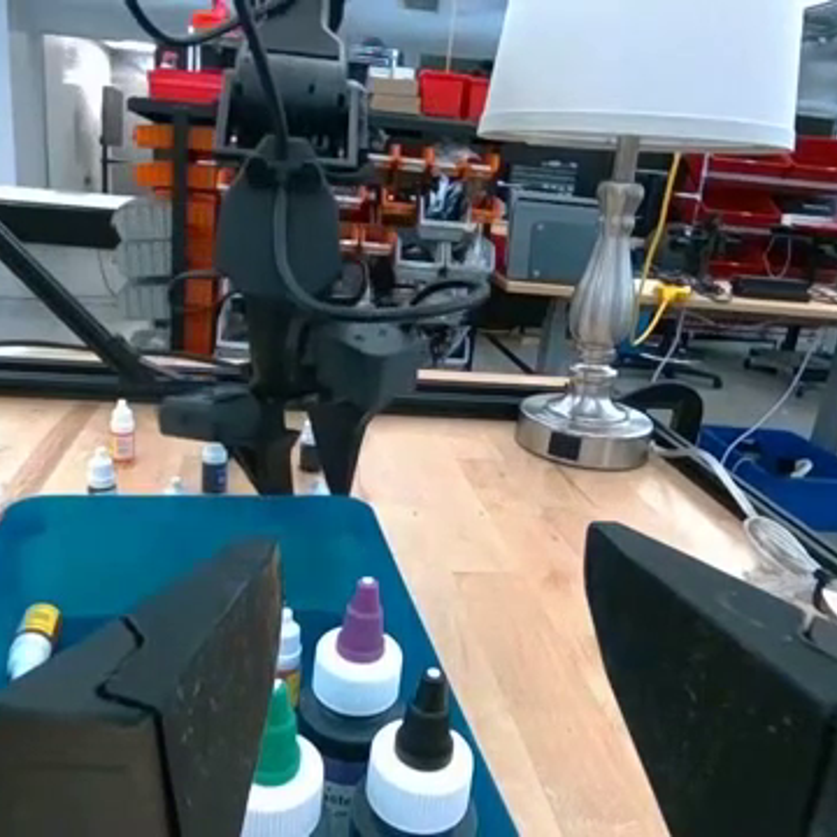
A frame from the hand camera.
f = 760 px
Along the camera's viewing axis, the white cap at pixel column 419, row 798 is 0.189 m out.
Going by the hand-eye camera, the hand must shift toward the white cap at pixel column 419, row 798 down.
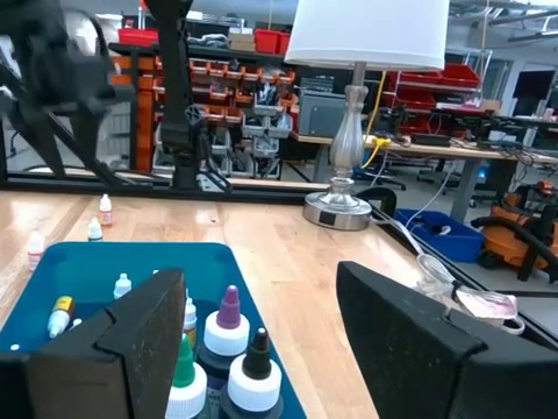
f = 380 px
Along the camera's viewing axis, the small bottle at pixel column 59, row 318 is 0.348 m out.
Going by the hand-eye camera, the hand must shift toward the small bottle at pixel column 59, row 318 down.
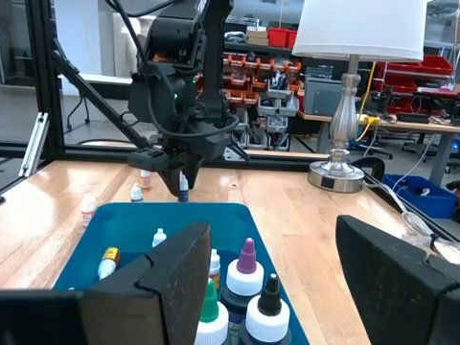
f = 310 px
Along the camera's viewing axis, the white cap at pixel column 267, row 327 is 0.189 m out.
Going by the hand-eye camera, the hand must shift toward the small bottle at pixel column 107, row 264 down.
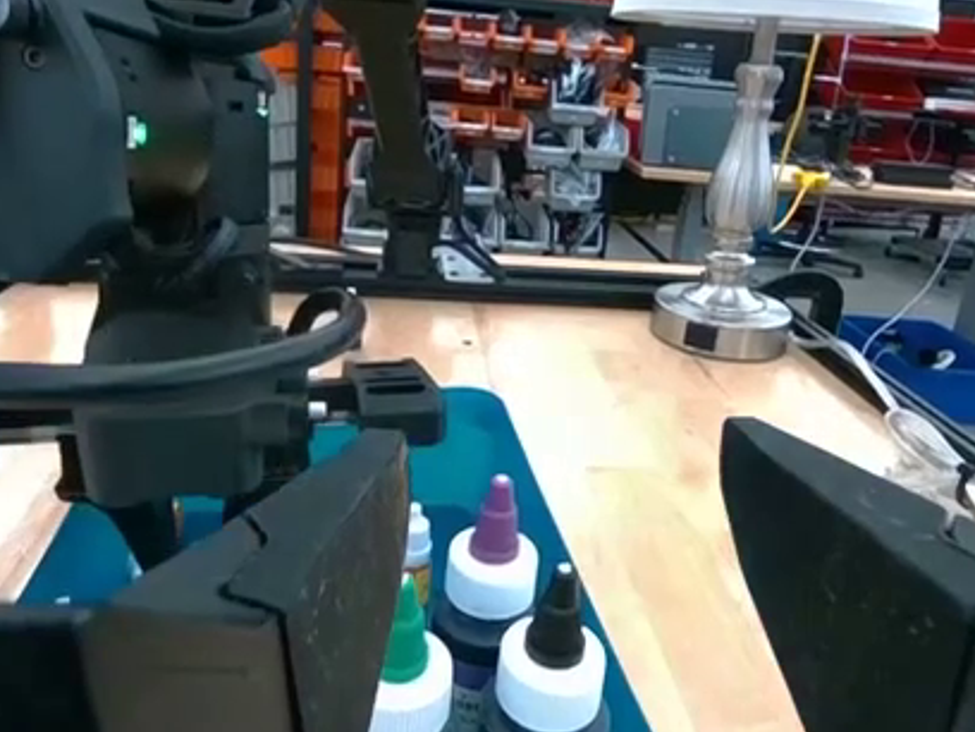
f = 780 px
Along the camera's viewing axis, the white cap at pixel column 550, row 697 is 0.188 m out.
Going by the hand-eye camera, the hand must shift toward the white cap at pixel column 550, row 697 down.
